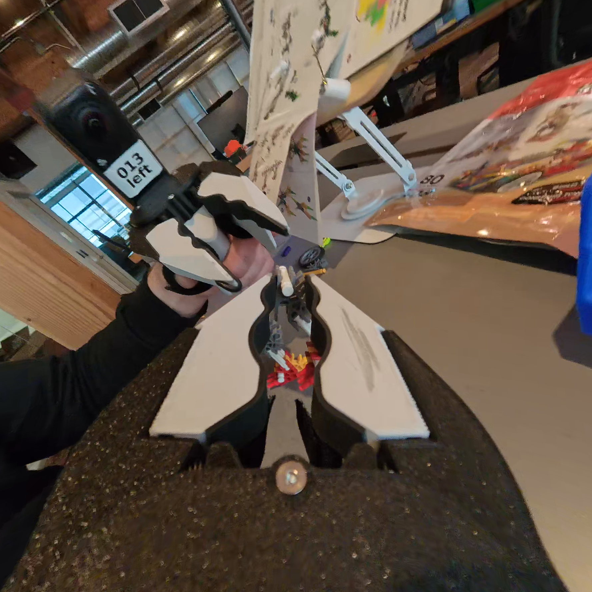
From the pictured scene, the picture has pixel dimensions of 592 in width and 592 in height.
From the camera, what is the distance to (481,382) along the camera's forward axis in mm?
173

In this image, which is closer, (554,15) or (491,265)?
(491,265)

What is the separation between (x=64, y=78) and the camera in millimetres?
173

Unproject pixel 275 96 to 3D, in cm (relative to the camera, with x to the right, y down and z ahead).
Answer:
(-2.9, -27.8, 38.7)

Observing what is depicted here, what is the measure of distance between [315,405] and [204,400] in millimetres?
30

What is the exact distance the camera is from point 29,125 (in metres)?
4.591

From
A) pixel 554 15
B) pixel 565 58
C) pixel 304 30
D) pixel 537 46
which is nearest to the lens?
pixel 304 30

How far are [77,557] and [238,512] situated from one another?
0.97 inches

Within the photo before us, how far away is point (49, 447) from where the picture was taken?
1.122 feet

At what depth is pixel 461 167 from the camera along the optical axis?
36.0cm

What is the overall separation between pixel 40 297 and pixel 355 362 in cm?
98.6

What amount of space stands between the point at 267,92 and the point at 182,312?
1.220 feet

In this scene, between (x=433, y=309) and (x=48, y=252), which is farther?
(x=48, y=252)

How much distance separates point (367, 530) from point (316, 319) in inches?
2.62

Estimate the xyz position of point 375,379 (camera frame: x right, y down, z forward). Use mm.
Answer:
(23, 24, 76)

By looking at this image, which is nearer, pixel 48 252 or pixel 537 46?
pixel 48 252

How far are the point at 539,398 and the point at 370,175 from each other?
489 millimetres

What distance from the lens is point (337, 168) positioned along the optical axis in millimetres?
716

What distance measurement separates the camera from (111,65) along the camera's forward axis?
3.827 m

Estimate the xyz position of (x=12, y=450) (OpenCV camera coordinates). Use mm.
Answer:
(-337, 185, 312)

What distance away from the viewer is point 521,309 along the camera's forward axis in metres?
0.192

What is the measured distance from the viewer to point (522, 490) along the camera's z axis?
129 millimetres

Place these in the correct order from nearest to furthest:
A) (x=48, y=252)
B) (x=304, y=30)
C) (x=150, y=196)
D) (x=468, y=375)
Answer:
(x=468, y=375) < (x=150, y=196) < (x=304, y=30) < (x=48, y=252)
